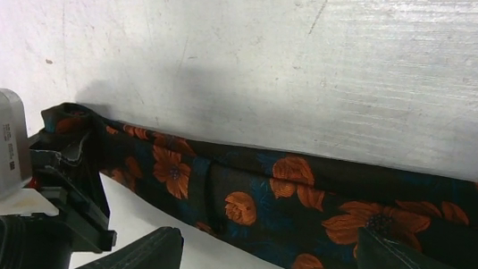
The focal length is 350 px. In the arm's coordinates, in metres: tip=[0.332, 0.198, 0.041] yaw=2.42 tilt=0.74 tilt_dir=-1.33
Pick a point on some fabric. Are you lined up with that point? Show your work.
Fabric: at (292, 208)
Where the gripper would land if lowered straight down: (298, 193)
Gap right in the picture ≈ -0.003 m
Gap up in the picture ≈ -0.009 m
Picture right, in the arm's axes = (cos(yaw), sin(yaw)) = (cos(2.42), sin(2.42)) = (-0.751, 0.661)
Picture up, in the arm's axes = (-sin(yaw), cos(yaw)) = (-0.661, -0.751)
Move = gap right × picture right + gap up × picture up = -0.003 × (-0.751, 0.661) + (-0.009) × (-0.661, -0.751) = (0.008, 0.005) m
Goal = tip + move = (0.332, 0.198) + (0.008, 0.005) = (0.340, 0.203) m
Distance to move = √(0.008² + 0.005²) = 0.009 m
Lined up (within 0.02 m)? 0.009 < 0.02, so yes
